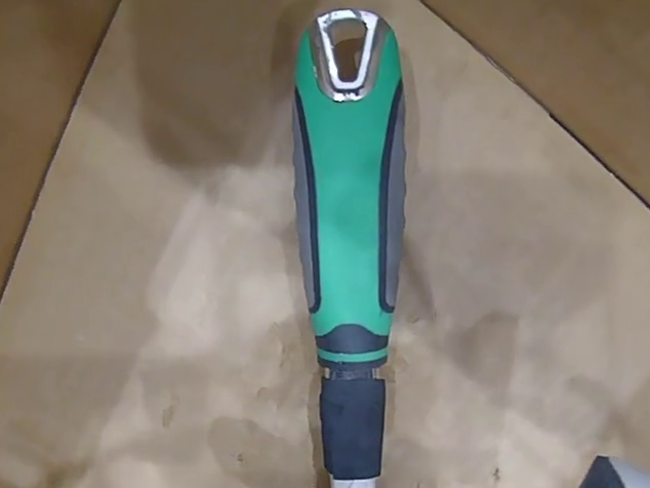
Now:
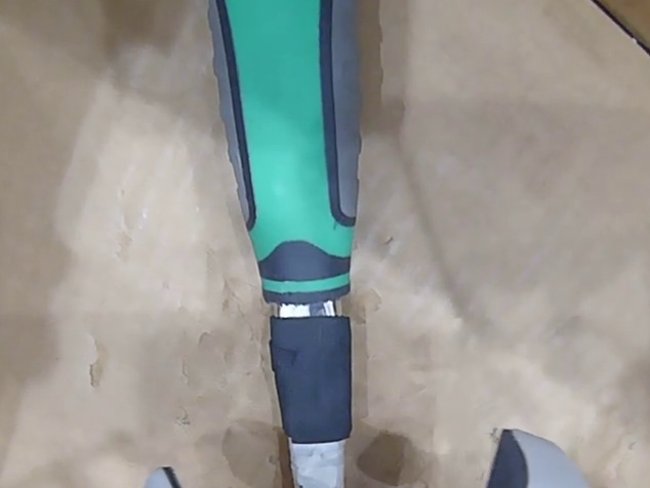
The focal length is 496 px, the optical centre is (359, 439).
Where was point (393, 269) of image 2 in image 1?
[418, 341]
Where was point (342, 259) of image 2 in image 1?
[384, 337]
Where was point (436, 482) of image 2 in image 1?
out of view
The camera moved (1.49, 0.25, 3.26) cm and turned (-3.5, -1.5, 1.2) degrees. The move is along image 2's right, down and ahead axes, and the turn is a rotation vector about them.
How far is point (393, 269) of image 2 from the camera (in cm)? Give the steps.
Same point in image 1: (418, 341)
Lens distortion: small
Without the rotation = (418, 341) rotated by (3.5, 1.5, -1.2) degrees = (430, 307)
Parallax in y = 307 - 269 = 38 px
Pixels from centre = 307 - 439 = -132 px
Depth = (focal length * move down - pixels from centre * move ahead) / parallax = (496 * 0.25 - (-132) * 3.26) / 38 = (124 - (-430.32)) / 38 = 554.32 / 38 = 14.6 cm
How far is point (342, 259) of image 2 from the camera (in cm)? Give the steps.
Same point in image 1: (384, 337)
Lens distortion: small
Without the rotation = (384, 337) rotated by (3.5, 1.5, -1.2) degrees = (395, 304)
Parallax in x = 395 - 342 = 53 px
Pixels from centre = 395 - 359 = 36 px
Depth = (focal length * move right - pixels from centre * move ahead) / parallax = (496 * 1.49 - 36 * 3.26) / 53 = (739.04 - 117.36) / 53 = 621.68 / 53 = 11.7 cm
